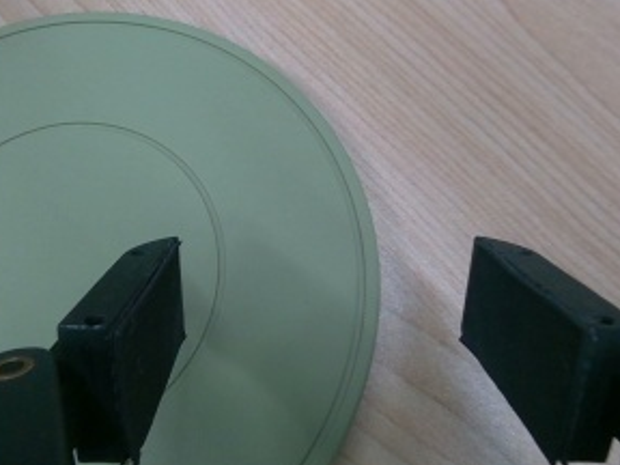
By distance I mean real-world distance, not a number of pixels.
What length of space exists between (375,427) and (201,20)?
134 mm

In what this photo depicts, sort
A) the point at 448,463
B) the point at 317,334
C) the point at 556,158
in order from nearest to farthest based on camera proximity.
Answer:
the point at 317,334
the point at 448,463
the point at 556,158

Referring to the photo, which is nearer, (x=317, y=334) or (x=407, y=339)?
(x=317, y=334)

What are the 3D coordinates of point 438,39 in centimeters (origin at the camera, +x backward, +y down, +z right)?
(-14.9, -6.0, 4.0)

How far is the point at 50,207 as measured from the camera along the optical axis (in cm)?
10.6

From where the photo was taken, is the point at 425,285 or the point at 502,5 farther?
the point at 502,5

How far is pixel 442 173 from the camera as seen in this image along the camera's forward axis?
0.138 meters

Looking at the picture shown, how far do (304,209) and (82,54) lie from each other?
0.268ft

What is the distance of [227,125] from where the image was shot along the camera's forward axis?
0.131 m

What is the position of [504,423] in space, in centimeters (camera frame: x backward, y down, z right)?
(-12.1, 4.9, 5.0)

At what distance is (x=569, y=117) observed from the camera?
0.142 metres

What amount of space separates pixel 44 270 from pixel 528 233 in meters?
0.124

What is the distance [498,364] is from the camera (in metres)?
0.084

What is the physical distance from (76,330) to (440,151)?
0.111 m

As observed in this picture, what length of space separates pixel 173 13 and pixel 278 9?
0.035m

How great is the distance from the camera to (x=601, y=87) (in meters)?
0.145

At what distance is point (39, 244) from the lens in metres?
0.103

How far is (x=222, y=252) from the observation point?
0.339 ft

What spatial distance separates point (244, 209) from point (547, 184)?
8.8 centimetres

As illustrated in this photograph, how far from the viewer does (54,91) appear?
0.120m

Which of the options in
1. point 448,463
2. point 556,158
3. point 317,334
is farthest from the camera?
point 556,158

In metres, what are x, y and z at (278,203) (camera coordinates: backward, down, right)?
(-0.115, -0.007, -0.008)
